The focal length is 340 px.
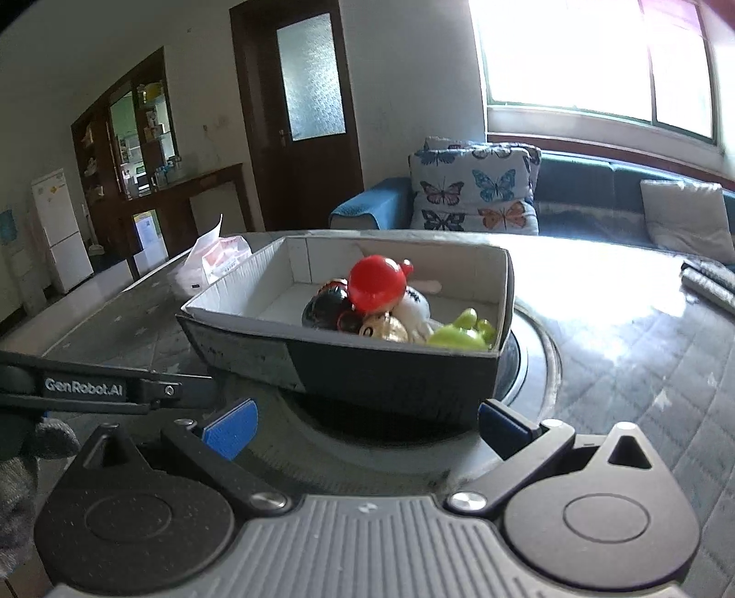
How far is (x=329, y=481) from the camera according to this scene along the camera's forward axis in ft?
0.682

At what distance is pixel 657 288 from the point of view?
0.351 metres

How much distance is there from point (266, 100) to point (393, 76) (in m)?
1.052

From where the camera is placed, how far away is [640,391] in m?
0.220

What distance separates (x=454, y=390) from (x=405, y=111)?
195.1 cm

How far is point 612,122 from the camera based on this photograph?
1638 mm

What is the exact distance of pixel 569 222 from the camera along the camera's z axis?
1.504m

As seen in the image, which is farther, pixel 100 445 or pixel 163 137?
pixel 163 137

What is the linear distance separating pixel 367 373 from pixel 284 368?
0.072 m

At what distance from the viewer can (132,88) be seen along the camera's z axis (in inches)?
85.81

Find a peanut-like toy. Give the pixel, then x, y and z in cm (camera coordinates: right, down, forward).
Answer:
(386, 328), at (1.5, 0.6, 26.7)

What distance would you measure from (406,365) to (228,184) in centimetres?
259.9

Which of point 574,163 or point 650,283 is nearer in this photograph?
point 650,283

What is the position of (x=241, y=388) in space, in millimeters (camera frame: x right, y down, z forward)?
(-114, 63, 296)

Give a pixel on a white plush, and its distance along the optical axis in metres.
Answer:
[413, 303], 0.301 metres

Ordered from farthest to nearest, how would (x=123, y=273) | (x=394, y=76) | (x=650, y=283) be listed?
(x=123, y=273)
(x=394, y=76)
(x=650, y=283)

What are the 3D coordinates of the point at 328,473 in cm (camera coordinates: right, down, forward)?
(-2.6, 10.3, 21.4)

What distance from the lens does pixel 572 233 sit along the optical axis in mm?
1395

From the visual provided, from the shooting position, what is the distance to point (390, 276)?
0.268 m
